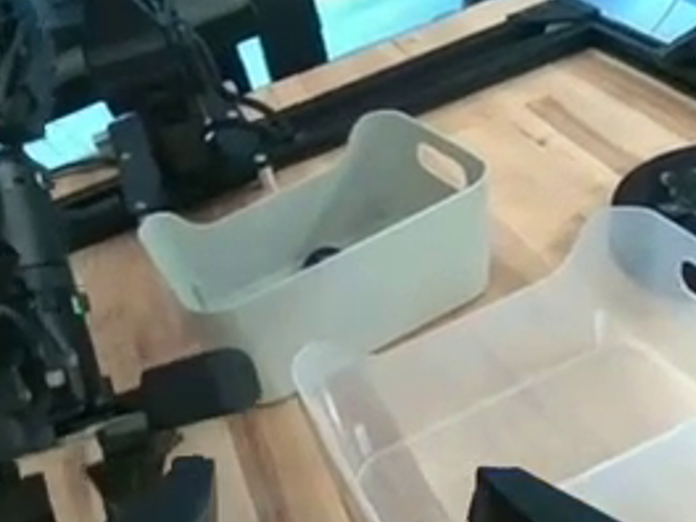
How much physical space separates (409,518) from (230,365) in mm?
126

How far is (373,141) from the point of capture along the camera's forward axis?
60.4 cm

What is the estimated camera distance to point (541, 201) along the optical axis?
2.011 feet

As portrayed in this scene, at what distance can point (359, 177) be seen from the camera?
0.61 meters

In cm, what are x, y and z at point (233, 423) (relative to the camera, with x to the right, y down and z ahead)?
(-6.8, 9.6, 49.5)

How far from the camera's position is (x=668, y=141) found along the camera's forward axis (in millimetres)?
636

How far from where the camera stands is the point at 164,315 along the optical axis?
1.991 feet

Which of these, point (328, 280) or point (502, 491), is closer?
point (502, 491)

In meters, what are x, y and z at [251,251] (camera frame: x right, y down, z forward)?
(-0.067, -0.006, 0.590)

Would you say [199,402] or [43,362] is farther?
[199,402]

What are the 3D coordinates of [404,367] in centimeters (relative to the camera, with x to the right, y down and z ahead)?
(2.9, 5.7, 45.4)

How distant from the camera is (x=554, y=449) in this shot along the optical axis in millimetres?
425

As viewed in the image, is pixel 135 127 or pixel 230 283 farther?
pixel 135 127

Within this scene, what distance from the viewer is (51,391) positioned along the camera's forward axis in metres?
0.31

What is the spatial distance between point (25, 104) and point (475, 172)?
27.7 centimetres

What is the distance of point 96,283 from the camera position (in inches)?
26.27

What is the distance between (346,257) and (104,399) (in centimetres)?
16.6

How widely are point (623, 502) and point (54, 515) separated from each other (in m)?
0.23

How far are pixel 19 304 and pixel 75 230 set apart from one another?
16.66 inches

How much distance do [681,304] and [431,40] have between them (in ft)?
1.66

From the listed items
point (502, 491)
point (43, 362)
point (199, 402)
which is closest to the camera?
point (502, 491)

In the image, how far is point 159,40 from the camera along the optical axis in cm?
63.8

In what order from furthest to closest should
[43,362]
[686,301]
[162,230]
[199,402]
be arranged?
[162,230], [686,301], [199,402], [43,362]
